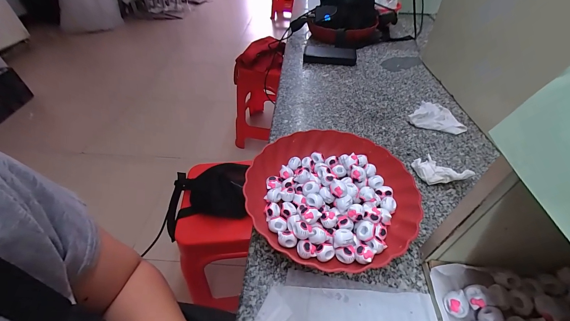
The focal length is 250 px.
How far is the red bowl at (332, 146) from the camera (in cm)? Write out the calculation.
Edge pixels: (245, 201), (420, 201)
Physical size ≈ 27.2 cm
Size in the image = 420 - 245 = 175 px
Depth = focal length * physical size / size in the image = 250 * 27.2 / 175 = 38.9 cm
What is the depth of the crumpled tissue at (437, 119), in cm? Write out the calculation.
Edge pixels: (408, 115), (466, 127)
Physical size ≈ 13.4 cm
Size in the image = sqrt((466 - 408)^2 + (127 - 115)^2) = 59 px
Depth = focal length * physical size / size in the image = 250 * 13.4 / 59 = 56.8 cm
